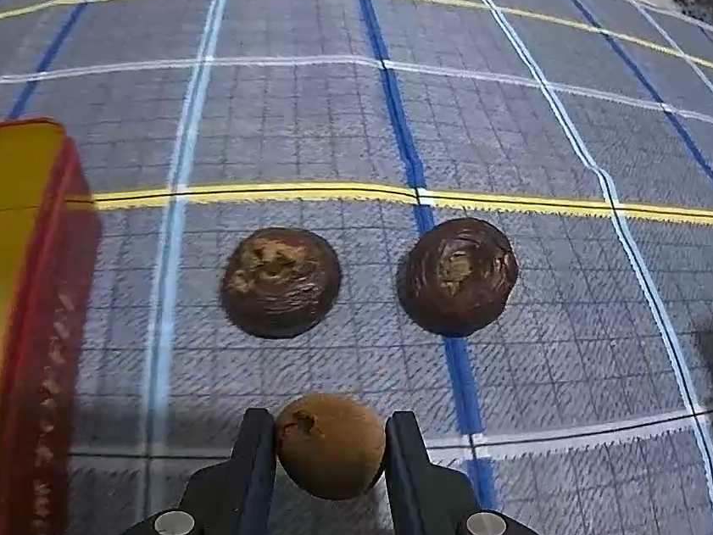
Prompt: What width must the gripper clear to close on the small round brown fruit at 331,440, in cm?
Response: 2.3 cm

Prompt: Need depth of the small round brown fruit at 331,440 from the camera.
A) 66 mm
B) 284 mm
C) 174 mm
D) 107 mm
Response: D

